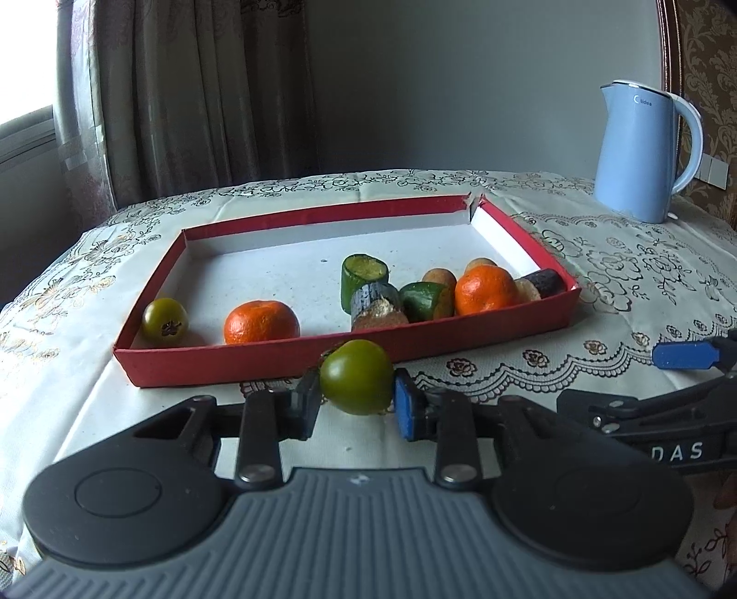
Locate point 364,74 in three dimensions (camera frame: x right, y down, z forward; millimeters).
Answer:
(21, -765, 1042)

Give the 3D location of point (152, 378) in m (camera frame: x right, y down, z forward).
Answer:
(-0.127, 0.053, 0.179)

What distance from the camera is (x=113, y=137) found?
1.701 feet

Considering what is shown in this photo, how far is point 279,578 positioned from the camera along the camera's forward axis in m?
0.04

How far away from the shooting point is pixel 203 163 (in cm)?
76.2

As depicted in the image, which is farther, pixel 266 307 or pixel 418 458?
pixel 266 307

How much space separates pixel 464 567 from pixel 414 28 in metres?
1.27

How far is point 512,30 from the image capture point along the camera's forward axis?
0.76m

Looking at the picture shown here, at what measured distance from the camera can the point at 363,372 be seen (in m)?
0.14

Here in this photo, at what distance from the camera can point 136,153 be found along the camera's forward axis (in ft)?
1.92

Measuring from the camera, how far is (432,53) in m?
0.92

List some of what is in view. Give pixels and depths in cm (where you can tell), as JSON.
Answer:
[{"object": "round green fruit", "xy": [356, 383], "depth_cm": 13.4}, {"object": "red tray", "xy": [231, 362], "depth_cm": 17.8}, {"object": "light blue kettle", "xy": [643, 152]}]

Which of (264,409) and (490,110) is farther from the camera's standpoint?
(490,110)

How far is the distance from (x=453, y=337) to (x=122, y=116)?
745mm

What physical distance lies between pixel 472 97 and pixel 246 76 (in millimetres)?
703

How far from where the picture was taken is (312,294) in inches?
10.46

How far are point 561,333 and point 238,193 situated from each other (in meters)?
0.52

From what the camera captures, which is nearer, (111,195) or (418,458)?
(418,458)
